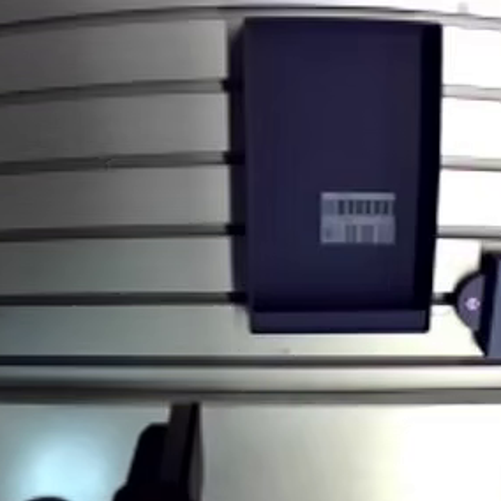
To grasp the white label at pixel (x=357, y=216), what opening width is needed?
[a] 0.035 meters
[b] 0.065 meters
[a] 0.035 meters
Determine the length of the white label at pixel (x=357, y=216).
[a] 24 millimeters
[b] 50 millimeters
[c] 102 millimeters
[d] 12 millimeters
[b] 50 millimeters
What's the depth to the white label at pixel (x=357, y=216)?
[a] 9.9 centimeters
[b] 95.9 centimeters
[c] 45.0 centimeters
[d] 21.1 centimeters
[c] 45.0 centimeters
